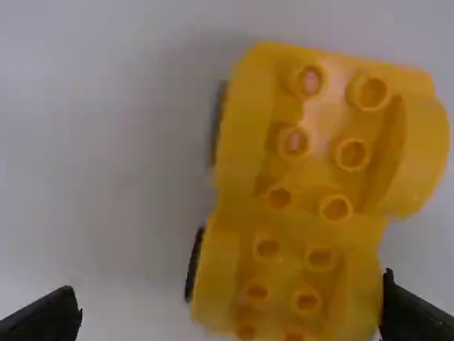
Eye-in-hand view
the orange-yellow block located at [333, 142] relative offset (hand frame) (mm; count right and up and forward as positive): (26, 50, 2)
